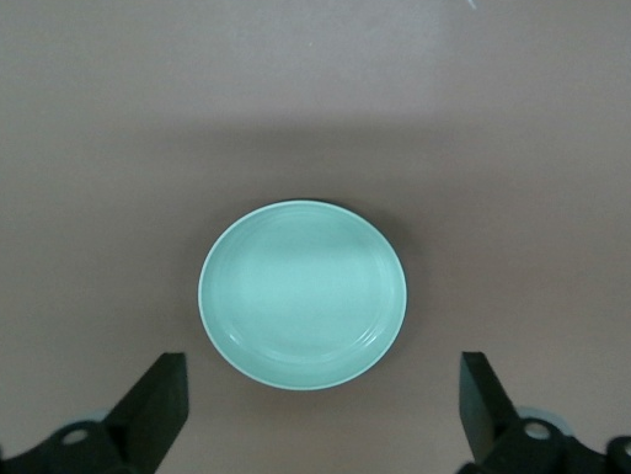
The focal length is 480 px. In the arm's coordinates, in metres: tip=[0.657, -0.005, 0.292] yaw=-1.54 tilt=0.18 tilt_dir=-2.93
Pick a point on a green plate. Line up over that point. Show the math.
Green plate: at (303, 294)
Going straight down, the gripper lands at: (333, 167)
Offset right in the image ≈ -0.033 m
Offset up in the image ≈ -0.126 m
Image right, in the arm's axes = (cos(yaw), sin(yaw)) = (cos(-1.54), sin(-1.54)) = (0.031, -1.000)
Image up, in the arm's axes = (-sin(yaw), cos(yaw)) = (1.000, 0.031)
Move = offset right × image right + offset up × image up = -0.033 × (0.031, -1.000) + (-0.126) × (1.000, 0.031) = (-0.127, 0.029) m
Target = tip + move = (0.657, -0.005) + (-0.127, 0.029) = (0.530, 0.024) m
Length of the move = √((-0.127)² + 0.029²) = 0.130 m
Lined up already (within 0.02 m)? 0.130 ≥ 0.02, so no
